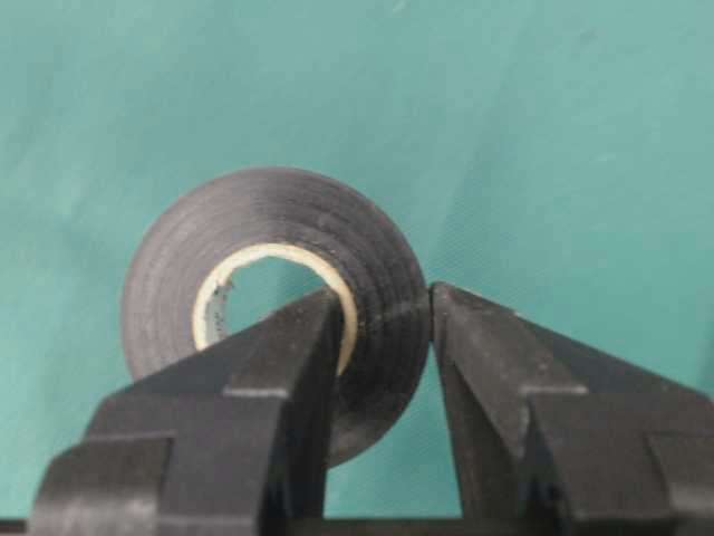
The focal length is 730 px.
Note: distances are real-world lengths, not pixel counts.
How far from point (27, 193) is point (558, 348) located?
17.7cm

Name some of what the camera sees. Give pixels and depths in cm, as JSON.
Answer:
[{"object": "black tape", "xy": [279, 206], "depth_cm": 16.1}]

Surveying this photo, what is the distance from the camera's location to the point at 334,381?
0.136 metres

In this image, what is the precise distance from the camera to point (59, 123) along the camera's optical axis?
22.5 cm

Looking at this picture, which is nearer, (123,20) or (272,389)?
(272,389)

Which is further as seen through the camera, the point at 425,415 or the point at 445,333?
the point at 425,415

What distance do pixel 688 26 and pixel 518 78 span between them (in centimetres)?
6.8

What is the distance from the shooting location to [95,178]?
225 millimetres

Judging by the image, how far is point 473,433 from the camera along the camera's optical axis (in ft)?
0.401

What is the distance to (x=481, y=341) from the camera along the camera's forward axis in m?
0.109

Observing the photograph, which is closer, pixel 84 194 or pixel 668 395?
pixel 668 395

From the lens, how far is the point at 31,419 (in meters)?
0.213

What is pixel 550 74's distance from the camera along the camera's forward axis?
0.250m

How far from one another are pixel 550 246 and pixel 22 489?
18.0 cm

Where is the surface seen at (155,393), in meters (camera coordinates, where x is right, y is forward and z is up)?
(-0.024, 0.089, -0.014)

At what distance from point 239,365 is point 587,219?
17.6cm

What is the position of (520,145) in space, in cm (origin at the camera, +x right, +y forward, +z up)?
(5.7, 24.5, 4.5)

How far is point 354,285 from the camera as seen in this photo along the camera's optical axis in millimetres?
156
